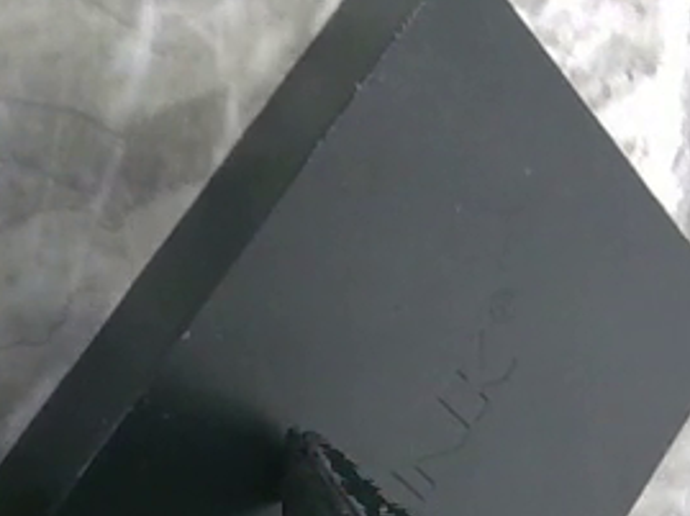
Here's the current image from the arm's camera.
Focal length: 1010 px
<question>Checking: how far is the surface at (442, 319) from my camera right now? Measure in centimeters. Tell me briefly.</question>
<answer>Relative to the camera, the surface at (442, 319) sits at a depth of 16.6 cm.</answer>
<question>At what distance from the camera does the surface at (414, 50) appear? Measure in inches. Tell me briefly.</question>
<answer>Relative to the camera, the surface at (414, 50) sits at a depth of 6.3 in.</answer>
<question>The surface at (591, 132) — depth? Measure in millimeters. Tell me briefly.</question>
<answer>In camera coordinates, the surface at (591, 132) has a depth of 180 mm.</answer>
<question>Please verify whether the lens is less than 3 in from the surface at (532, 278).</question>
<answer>no</answer>
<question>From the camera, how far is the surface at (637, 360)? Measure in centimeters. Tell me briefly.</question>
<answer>Along the camera's viewing axis, the surface at (637, 360) is 19.1 cm out.</answer>
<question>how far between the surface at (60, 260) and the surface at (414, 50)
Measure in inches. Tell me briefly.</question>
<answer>The estimated distance from the surface at (414, 50) to the surface at (60, 260) is 2.5 in.</answer>
